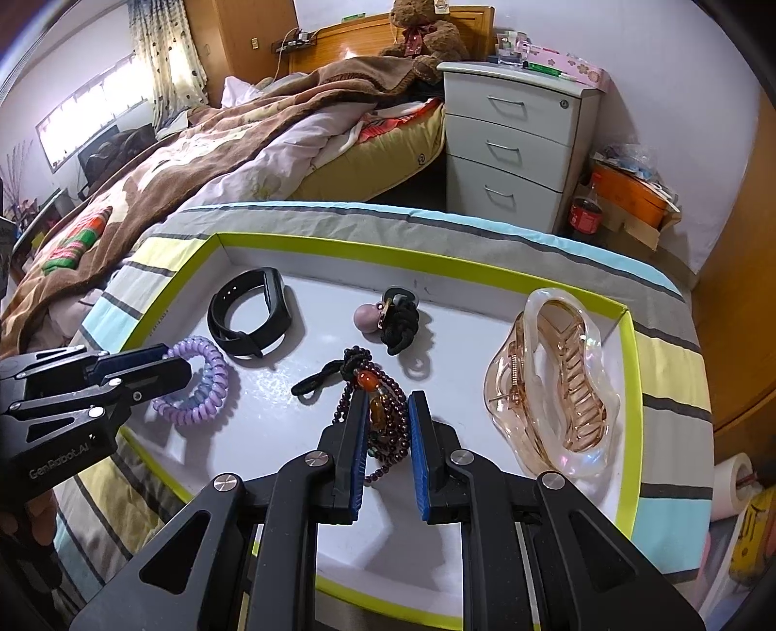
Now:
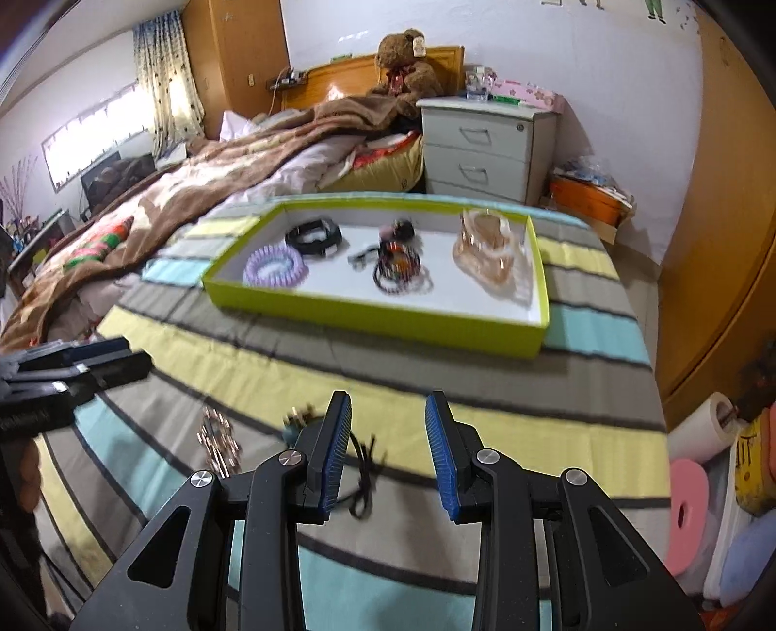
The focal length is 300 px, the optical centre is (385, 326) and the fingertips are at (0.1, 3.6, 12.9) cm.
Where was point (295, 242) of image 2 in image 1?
[219, 318]
